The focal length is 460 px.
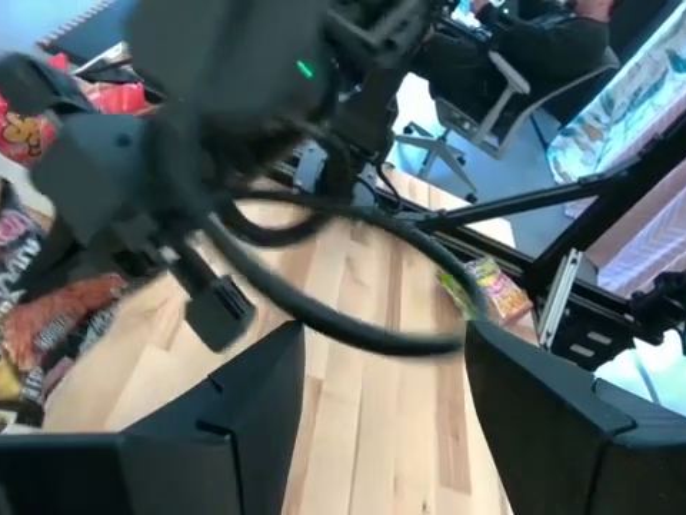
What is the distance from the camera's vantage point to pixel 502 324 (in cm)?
64.0

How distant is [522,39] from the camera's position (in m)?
2.30

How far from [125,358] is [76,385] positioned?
45 mm

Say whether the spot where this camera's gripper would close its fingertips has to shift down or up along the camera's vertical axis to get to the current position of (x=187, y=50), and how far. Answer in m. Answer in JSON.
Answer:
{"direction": "up", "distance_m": 0.093}

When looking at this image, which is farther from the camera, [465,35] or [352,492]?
[465,35]

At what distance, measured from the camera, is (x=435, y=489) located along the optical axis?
45.8cm

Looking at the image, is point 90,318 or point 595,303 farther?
point 595,303

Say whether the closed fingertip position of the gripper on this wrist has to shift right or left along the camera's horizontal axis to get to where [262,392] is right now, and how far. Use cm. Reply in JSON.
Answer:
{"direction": "left", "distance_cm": 2.2}

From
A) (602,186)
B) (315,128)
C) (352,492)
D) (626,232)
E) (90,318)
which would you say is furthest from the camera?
(626,232)

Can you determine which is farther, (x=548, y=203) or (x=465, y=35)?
(x=465, y=35)

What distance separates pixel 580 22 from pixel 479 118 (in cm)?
65.6

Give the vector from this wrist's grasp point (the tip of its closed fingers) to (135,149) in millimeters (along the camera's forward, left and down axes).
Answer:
(87, 98, -66)

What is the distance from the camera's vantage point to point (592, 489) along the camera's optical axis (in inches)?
2.41

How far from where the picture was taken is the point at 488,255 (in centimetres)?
79.0

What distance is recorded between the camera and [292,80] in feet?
0.56

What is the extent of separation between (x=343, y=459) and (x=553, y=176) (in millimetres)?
3983

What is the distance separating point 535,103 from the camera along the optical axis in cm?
251.8

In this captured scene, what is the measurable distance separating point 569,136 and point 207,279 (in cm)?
481.1

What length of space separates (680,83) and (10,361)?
4.72 m

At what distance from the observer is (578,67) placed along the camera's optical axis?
7.836 feet

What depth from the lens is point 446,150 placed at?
2.91 metres

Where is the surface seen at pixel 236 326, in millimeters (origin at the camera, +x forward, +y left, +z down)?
(238, 55, 36)

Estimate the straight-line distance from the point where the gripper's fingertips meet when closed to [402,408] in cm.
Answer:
43.1

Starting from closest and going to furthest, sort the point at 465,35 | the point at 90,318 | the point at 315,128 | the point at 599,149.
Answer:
the point at 315,128 → the point at 90,318 → the point at 465,35 → the point at 599,149

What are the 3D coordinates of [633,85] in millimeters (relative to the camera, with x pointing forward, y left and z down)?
(4088, -2580, -1529)

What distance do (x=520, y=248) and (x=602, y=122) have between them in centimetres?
423.8

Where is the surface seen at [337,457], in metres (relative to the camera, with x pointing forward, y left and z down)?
(0.439, 0.005, 0.191)
